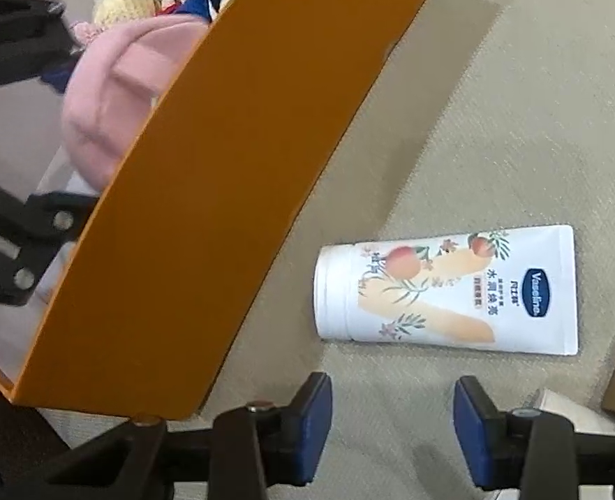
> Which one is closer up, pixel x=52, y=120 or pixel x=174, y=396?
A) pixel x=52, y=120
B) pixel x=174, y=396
B
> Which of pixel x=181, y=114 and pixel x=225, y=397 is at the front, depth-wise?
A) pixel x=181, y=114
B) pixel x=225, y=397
A
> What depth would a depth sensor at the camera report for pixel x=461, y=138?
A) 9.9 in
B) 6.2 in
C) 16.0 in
A
